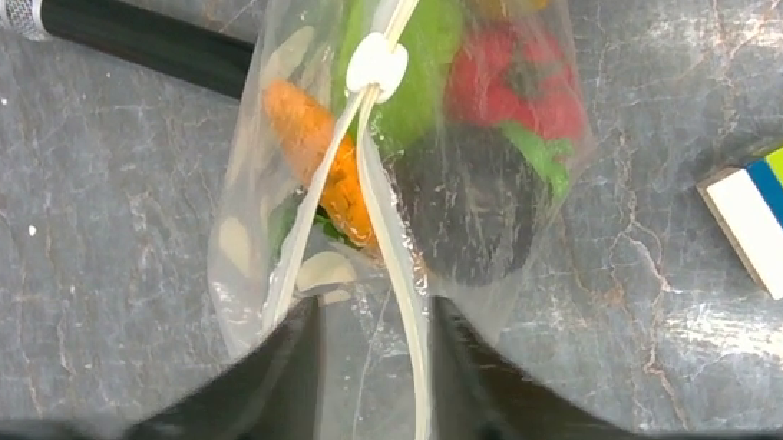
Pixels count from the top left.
sideways move needed to align with the black microphone? Measure in mm. Answer in a sentence.
Answer: For the fingers to line up with the black microphone, the hand should shift 209 mm to the left.
Give the along-axis distance from the fingertip plane to the black microphone. Measure in mm. Answer in a sentence.
Answer: The forward distance from the fingertips along the tool axis to the black microphone is 273 mm.
